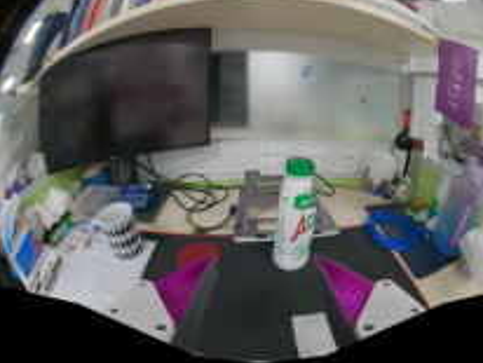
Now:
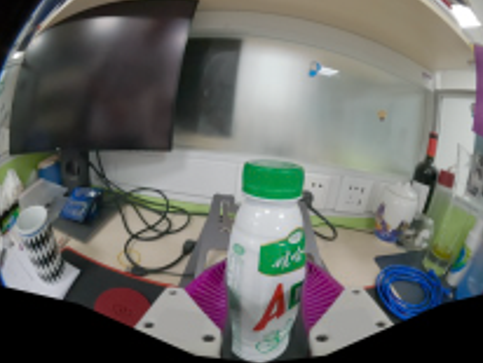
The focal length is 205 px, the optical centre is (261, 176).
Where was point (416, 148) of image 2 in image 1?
[396, 120]
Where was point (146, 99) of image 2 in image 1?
[185, 110]
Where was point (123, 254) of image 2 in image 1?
[187, 222]
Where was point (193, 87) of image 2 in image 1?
[217, 95]
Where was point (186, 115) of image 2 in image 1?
[215, 116]
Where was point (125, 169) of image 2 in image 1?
[169, 163]
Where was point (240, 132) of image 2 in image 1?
[255, 123]
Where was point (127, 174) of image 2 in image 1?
[171, 167]
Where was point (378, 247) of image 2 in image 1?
[368, 199]
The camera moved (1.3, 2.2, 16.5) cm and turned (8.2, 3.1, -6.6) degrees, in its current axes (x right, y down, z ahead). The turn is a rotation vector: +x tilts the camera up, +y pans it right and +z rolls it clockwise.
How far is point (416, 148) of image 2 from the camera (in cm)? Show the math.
Same point in image 1: (396, 120)
Lens distortion: too large to triangulate
Estimated depth ≈ 44.5 cm
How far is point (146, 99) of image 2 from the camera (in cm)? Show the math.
Same point in image 1: (185, 110)
Lens distortion: too large to triangulate
Estimated depth ≈ 31.5 cm
